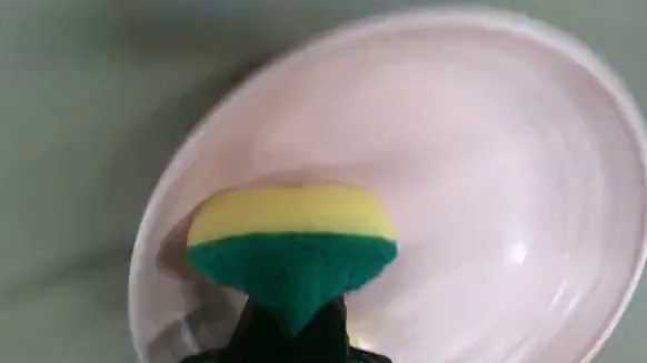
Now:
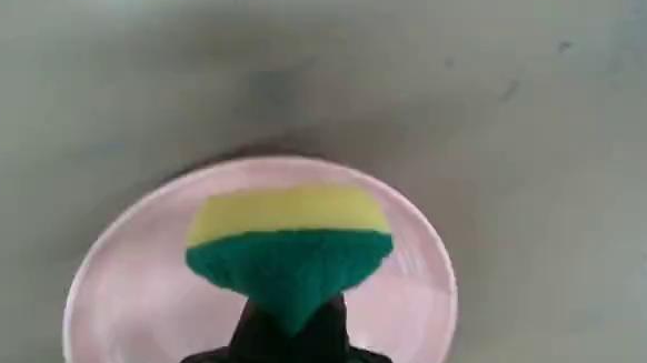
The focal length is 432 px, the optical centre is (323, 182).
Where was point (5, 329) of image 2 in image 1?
[34, 290]
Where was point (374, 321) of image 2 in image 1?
[523, 270]
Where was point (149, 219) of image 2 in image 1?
[254, 116]
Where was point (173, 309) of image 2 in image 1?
hidden
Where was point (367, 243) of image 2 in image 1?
moved
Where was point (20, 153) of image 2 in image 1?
[56, 13]
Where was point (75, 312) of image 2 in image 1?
[144, 258]
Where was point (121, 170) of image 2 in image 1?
[208, 45]
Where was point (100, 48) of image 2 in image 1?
out of view
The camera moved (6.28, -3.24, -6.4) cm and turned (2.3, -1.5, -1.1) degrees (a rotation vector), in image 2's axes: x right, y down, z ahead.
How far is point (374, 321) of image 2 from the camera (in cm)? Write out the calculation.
Match in image 1: (523, 270)
Lens distortion: small
With the camera's turn undone = (523, 270) rotated by (-2.3, 1.5, 1.1) degrees = (537, 293)
Disparity in x = 537 − 374 = 163 px
Pixels from centre = 537 − 323 = 214 px
Depth = (focal length × move right − pixels from centre × move ahead) ÷ disparity = (432 × 6.28 − 214 × (-6.4)) ÷ 163 = (2712.96 − (-1369.6)) ÷ 163 = 4082.56 ÷ 163 = 25.0 cm
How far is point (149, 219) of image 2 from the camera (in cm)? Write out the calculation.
Match in image 1: (254, 116)
Lens distortion: small
With the camera's turn undone = (254, 116) rotated by (-2.3, 1.5, 1.1) degrees = (267, 133)
Disparity in x = 267 − 149 = 118 px
Pixels from centre = 267 − 323 = -56 px
Depth = (focal length × move right − pixels from centre × move ahead) ÷ disparity = (432 × 6.28 − (-56) × (-6.4)) ÷ 118 = (2712.96 − 358.4) ÷ 118 = 2354.56 ÷ 118 = 20.0 cm
